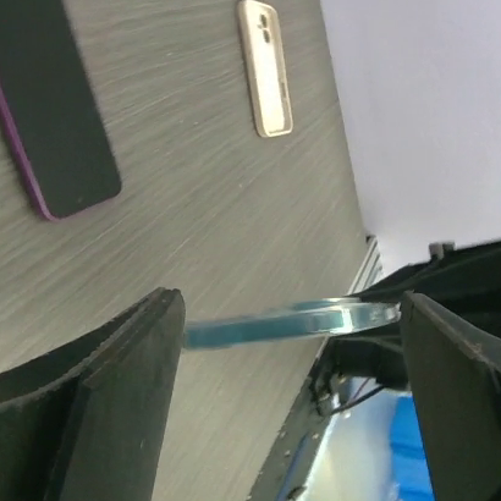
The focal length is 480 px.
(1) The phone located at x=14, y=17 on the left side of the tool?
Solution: yes
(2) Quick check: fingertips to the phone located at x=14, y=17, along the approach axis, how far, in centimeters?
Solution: About 19.7 centimeters, forward only.
